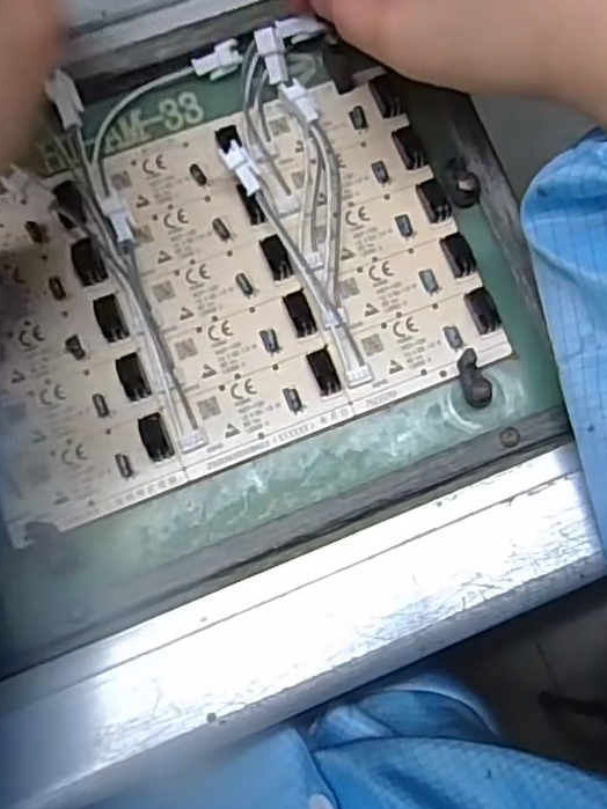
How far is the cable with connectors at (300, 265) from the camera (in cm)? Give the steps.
Edges: (229, 143), (364, 383)
Physical size: about 10.3 cm
Size in pixels = sqrt((364 - 229)^2 + (383 - 143)^2) = 275 px
Focal length: about 720 px
Distance from the camera = focal length * physical size / size in pixels = 720 * 10.3 / 275 = 27.0 cm
